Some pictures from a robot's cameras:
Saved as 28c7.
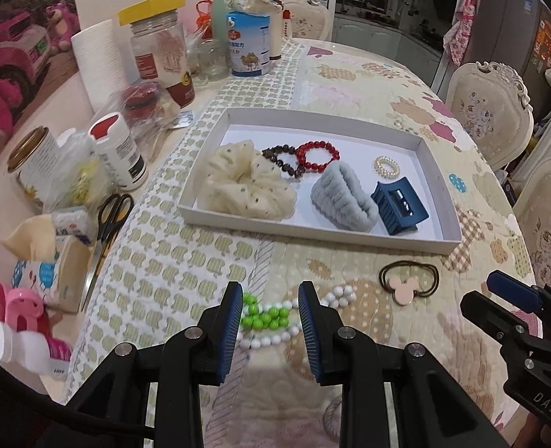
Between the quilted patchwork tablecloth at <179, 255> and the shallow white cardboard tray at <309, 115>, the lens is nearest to the quilted patchwork tablecloth.
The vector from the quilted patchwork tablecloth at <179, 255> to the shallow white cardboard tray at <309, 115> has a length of 28 centimetres.
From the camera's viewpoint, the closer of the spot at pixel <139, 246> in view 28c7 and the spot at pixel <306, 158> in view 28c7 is the spot at pixel <139, 246> in view 28c7.
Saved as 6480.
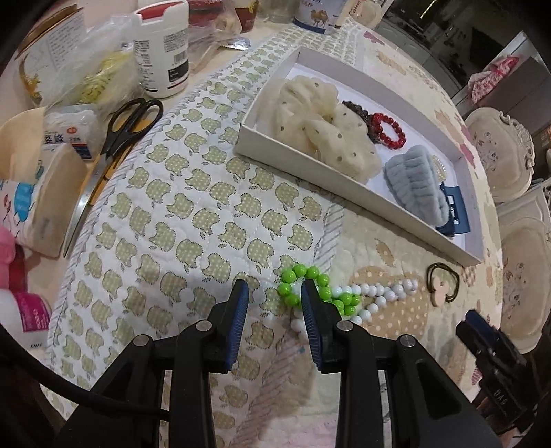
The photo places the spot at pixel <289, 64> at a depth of 21 centimetres.
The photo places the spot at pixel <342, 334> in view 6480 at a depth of 7 centimetres.
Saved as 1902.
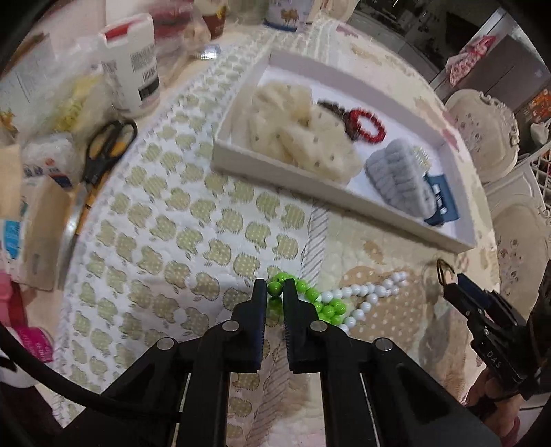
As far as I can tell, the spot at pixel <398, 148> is 17 centimetres from the camera.
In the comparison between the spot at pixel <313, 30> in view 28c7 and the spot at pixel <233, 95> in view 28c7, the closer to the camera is the spot at pixel <233, 95> in view 28c7.
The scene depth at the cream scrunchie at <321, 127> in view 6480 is 14 centimetres.
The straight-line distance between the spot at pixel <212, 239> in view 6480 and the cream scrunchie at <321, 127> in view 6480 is 11 centimetres.
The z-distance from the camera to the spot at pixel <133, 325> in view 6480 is 11 centimetres.
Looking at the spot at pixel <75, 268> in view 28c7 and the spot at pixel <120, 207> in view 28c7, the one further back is the spot at pixel <120, 207> in view 28c7.
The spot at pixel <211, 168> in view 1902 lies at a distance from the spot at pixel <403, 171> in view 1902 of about 17 centimetres.
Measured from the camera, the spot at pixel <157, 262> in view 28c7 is 23 centimetres away.
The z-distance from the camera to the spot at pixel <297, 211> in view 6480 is 17 centimetres.
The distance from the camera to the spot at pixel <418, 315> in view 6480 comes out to 17 centimetres.
